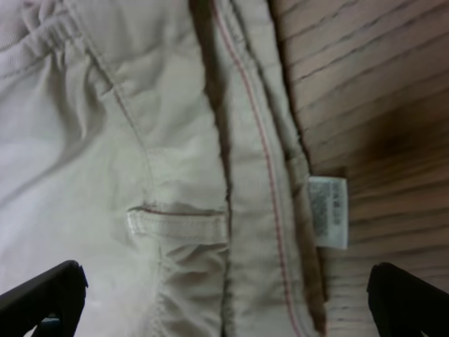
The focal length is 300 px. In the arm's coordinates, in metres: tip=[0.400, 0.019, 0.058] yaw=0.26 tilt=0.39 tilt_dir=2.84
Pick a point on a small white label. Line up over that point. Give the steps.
Small white label: pixel (327, 187)
Where the gripper would land: (267, 212)
Error right in the image ≈ 0.028 m
Error up in the image ≈ 0.014 m
Image right, in the arm's axes = (cos(yaw), sin(yaw)) = (cos(0.26), sin(0.26)) = (0.966, 0.257)
Image up, in the arm's axes = (-sin(yaw), cos(yaw)) = (-0.257, 0.966)
Move = error right · image right + error up · image up = 0.028 · (0.966, 0.257) + 0.014 · (-0.257, 0.966) = (0.023, 0.021) m
Goal = tip + move = (0.400, 0.019) + (0.023, 0.021) = (0.423, 0.040) m
Length of the move = √(0.023² + 0.021²) = 0.031 m
Already lined up (within 0.02 m)? 0.031 ≥ 0.02, so no
